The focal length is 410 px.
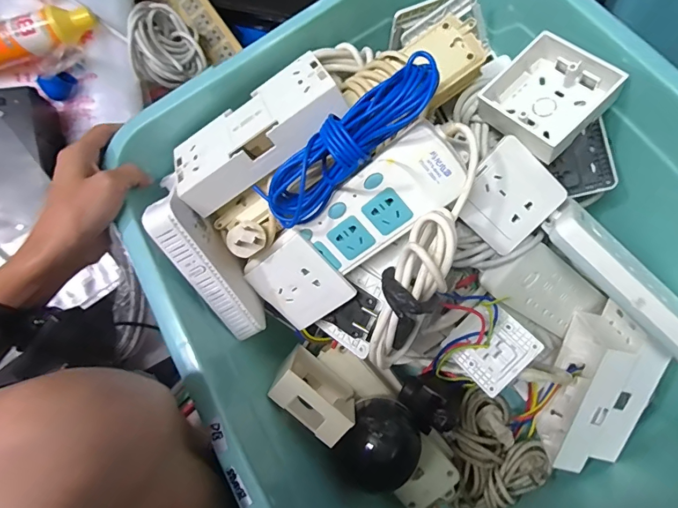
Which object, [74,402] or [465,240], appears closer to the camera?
[74,402]

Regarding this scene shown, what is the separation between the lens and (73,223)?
0.344 metres

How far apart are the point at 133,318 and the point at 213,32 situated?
1.699 ft

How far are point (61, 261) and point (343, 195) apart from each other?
0.243 metres

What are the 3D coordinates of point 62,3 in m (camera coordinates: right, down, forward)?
(-0.418, -0.380, 0.632)

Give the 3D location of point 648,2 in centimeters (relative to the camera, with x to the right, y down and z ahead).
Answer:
(34.6, -28.1, 44.5)

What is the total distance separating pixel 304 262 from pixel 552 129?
0.863 ft

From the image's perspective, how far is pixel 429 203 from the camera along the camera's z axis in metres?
0.355

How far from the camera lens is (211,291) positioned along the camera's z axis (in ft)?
1.261

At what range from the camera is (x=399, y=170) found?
13.70 inches

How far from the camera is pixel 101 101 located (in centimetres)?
62.6

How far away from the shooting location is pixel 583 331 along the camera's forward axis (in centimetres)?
49.9

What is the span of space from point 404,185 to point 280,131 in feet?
0.386

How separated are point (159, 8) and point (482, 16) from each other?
0.501 meters

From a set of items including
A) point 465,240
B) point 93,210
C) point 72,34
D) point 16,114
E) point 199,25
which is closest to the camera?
point 93,210

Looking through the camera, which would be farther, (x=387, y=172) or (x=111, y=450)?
(x=387, y=172)

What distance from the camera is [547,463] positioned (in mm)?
511

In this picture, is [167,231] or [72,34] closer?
[167,231]

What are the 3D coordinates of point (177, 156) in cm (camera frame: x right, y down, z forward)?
(-16.0, -9.7, 41.1)

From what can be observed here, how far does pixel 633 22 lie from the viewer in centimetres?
46.6

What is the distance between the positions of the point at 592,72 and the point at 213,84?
0.352 m

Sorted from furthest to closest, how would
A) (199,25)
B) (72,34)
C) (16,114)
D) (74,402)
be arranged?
(199,25) → (72,34) → (16,114) → (74,402)

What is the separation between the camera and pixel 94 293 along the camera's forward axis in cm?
53.2
